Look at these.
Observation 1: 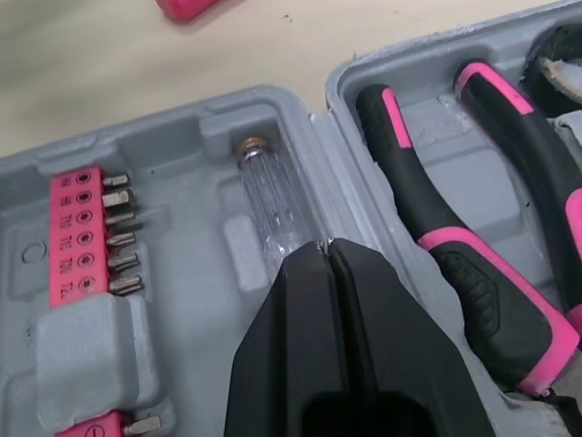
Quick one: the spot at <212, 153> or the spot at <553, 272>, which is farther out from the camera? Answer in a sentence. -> When the spot at <553, 272> and the spot at <212, 153> are compared by camera distance, the farther is the spot at <212, 153>.
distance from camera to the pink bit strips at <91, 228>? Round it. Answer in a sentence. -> The camera sees the pink bit strips at <91, 228> at a depth of 0.13 m.
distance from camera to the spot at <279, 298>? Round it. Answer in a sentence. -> The distance between the lens and the spot at <279, 298> is 0.08 m.
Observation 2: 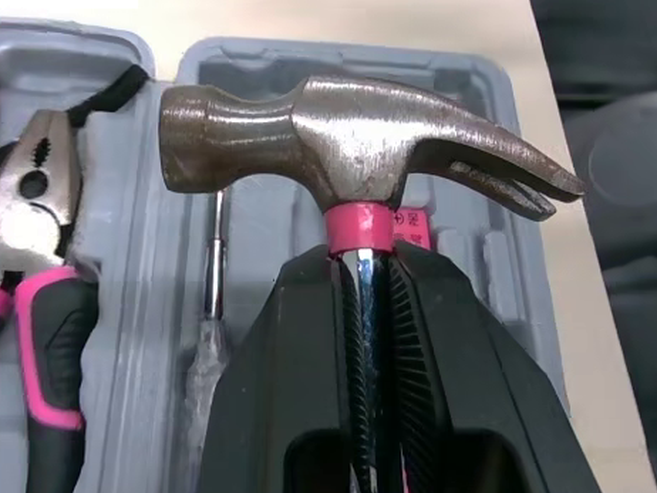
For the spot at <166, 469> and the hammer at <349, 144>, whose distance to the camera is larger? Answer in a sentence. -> Comparing the hammer at <349, 144> and the spot at <166, 469>, the more distant object is the spot at <166, 469>.
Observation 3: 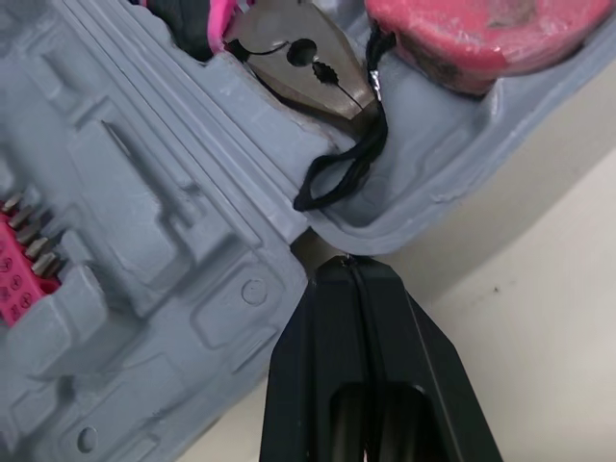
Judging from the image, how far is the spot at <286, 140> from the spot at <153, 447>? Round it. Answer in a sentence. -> In the real scene, the spot at <286, 140> and the spot at <153, 447> are separated by 0.09 m, point to point.
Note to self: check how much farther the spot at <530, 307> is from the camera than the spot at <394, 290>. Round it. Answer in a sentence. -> Measured from the camera, the spot at <530, 307> sits behind the spot at <394, 290> by 0.02 m.
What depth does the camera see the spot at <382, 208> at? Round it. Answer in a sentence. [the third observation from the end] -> Measured from the camera, the spot at <382, 208> is 0.13 m away.
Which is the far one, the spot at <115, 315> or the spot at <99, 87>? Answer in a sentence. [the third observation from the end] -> Between the spot at <115, 315> and the spot at <99, 87>, the greater distance from the camera belongs to the spot at <99, 87>.
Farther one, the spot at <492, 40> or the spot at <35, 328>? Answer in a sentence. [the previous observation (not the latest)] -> Depth comparison of the spot at <492, 40> and the spot at <35, 328>: the farther is the spot at <492, 40>.
